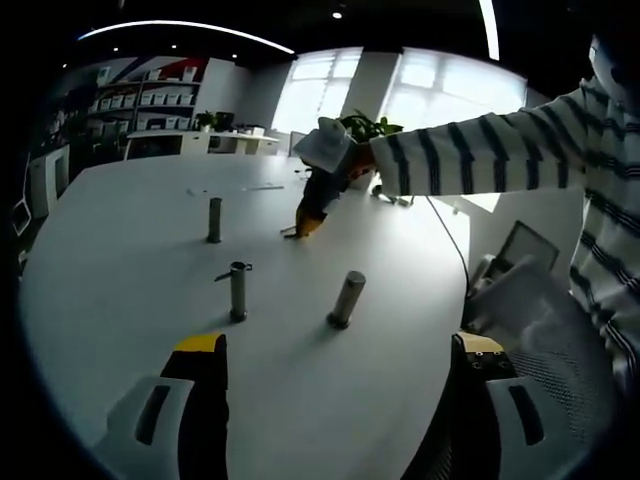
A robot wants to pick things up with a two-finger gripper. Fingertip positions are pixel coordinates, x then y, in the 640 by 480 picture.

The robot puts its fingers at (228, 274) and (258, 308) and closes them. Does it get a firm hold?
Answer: Yes

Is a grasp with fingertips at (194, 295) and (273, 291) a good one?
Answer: Yes

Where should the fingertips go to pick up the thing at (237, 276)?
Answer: [[200, 310], [264, 277]]

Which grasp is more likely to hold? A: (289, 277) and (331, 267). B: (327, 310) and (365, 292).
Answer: B

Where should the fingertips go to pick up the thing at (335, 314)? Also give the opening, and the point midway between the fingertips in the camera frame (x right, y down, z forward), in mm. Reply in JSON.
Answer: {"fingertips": [[330, 288], [365, 309]], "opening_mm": 43, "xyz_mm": [12, 56, 215]}

